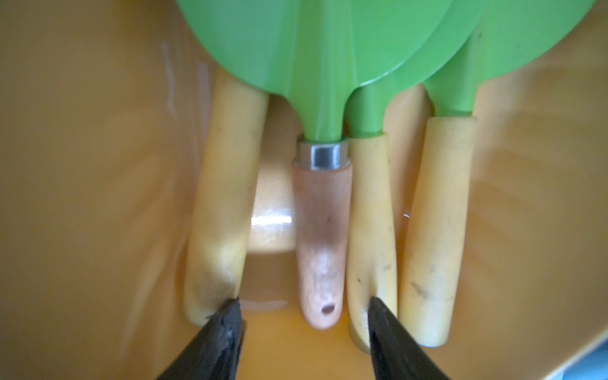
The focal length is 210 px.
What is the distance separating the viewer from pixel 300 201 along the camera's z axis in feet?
0.25

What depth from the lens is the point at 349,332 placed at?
119mm

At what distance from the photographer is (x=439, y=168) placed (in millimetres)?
89

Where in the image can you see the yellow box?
(99, 164)

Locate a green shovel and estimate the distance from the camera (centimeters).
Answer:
[320,230], 7.7 centimeters

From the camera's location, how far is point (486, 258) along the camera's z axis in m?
0.10

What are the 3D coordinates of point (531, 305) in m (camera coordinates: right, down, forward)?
(0.092, 0.044, 0.086)

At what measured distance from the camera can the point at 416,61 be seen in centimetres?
6.8

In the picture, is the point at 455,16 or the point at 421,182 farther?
the point at 421,182

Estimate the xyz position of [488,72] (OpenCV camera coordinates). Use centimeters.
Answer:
(7.0, -4.1, 8.1)

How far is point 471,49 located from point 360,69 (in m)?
0.04

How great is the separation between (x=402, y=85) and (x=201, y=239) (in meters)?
0.09

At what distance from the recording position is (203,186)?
0.08 meters

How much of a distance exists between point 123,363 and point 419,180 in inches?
5.04

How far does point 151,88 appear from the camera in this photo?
71 millimetres

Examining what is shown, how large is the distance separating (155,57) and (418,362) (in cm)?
11.9

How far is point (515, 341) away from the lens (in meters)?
0.09

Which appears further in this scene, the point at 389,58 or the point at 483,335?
the point at 483,335

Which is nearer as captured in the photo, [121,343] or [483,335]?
[121,343]
